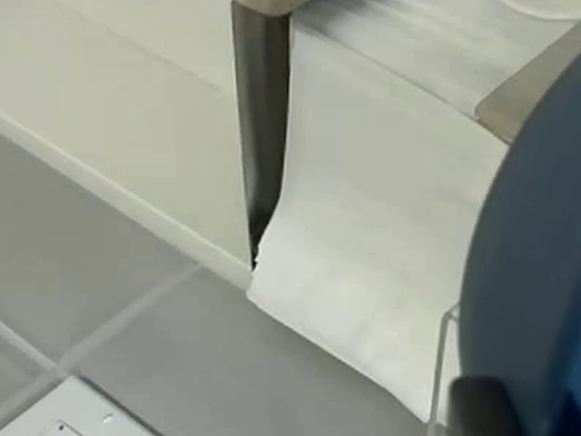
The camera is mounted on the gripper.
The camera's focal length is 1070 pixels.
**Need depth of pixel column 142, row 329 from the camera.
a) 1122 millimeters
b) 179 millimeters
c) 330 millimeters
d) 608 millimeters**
d) 608 millimeters

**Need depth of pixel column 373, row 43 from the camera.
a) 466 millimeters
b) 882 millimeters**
a) 466 millimeters

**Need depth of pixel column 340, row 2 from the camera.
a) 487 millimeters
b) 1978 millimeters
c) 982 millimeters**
a) 487 millimeters

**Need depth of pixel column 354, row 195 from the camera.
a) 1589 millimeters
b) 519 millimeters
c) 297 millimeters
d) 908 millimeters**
b) 519 millimeters

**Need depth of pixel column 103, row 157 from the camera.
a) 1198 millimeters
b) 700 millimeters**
b) 700 millimeters

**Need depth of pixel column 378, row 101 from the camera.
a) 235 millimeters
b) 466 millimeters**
b) 466 millimeters

